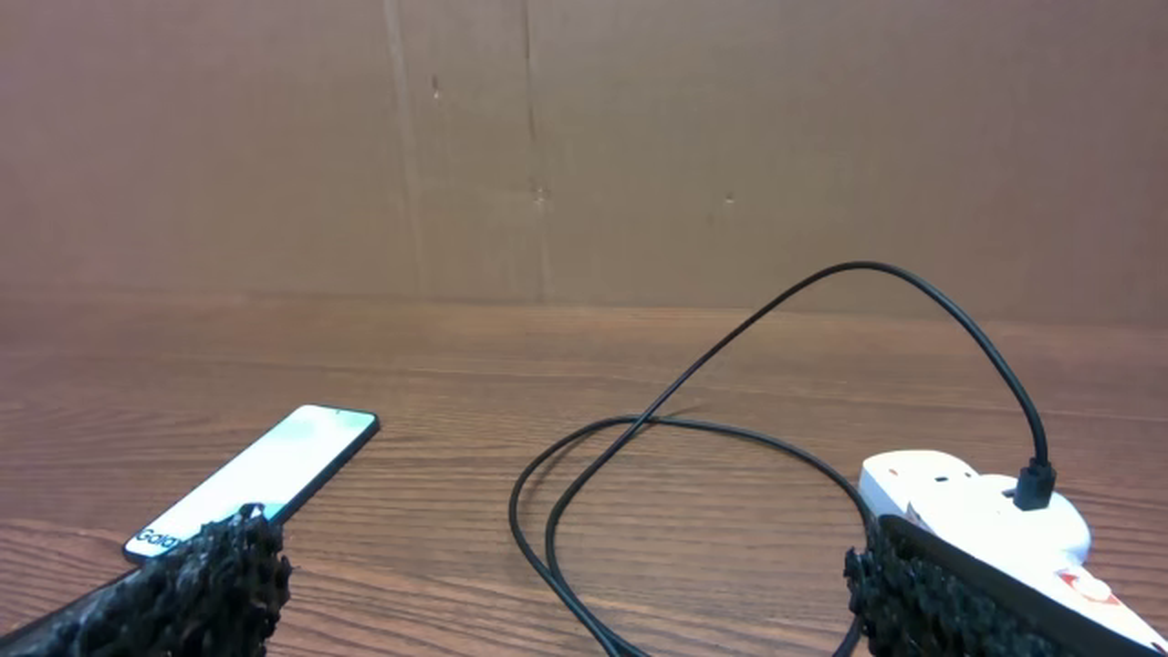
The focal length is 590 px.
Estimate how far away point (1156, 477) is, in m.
0.365
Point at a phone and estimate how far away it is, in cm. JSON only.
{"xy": [274, 475], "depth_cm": 39.4}
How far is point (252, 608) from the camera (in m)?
0.085
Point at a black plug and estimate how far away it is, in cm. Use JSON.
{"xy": [1035, 477], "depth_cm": 25.9}
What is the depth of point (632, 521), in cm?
35.3
